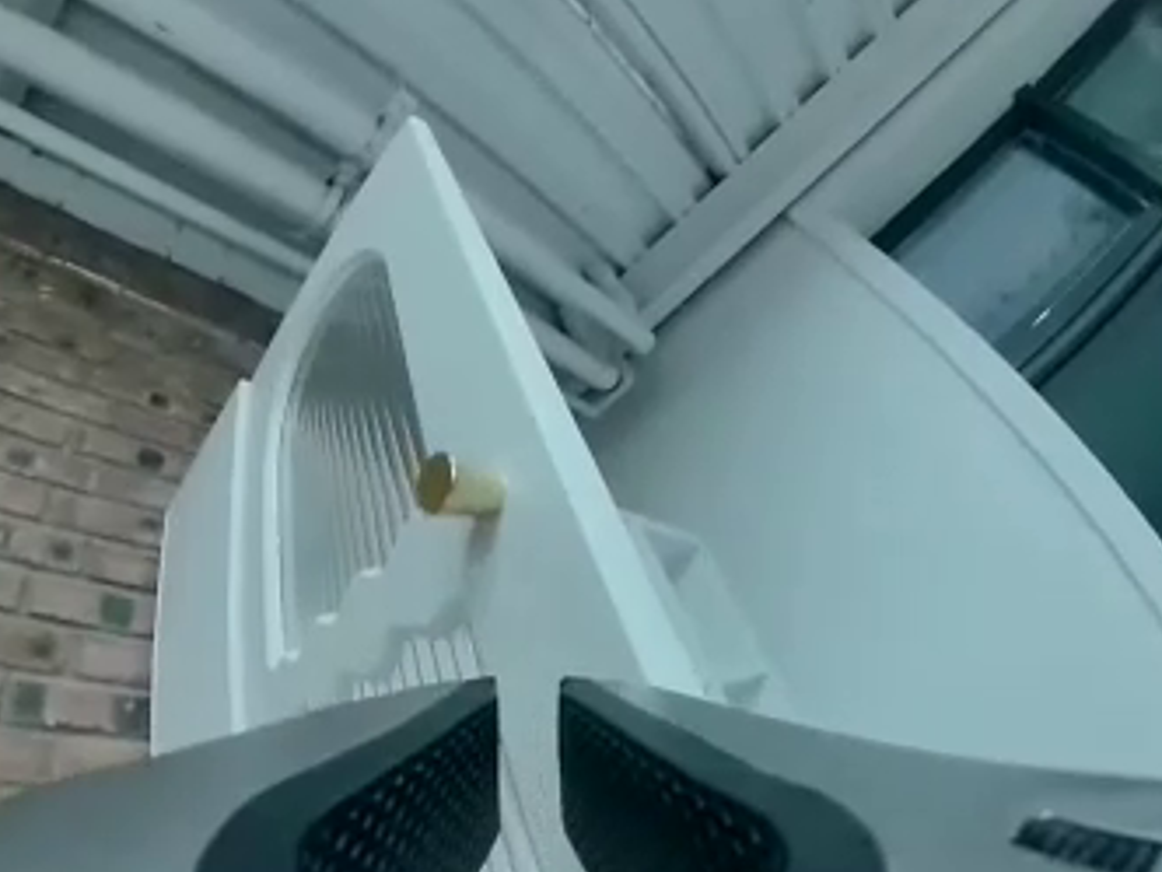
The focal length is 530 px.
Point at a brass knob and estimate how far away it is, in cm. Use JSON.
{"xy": [446, 488], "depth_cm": 14.9}
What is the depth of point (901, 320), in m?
1.251
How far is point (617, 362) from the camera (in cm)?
162.6
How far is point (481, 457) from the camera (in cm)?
16.7
